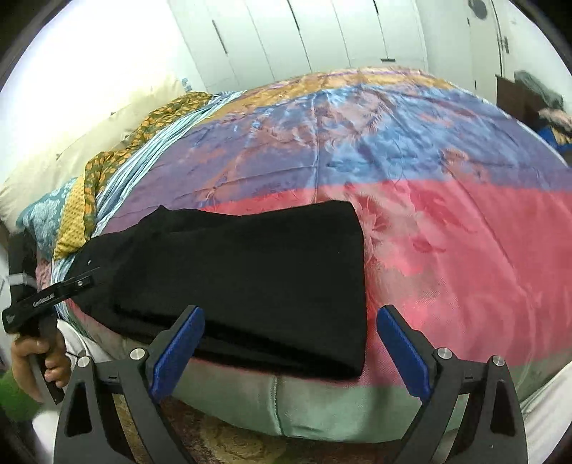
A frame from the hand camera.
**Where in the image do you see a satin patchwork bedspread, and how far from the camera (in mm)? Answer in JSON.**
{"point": [447, 232], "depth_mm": 173}

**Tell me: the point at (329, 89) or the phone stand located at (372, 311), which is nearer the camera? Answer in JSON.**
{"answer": null}

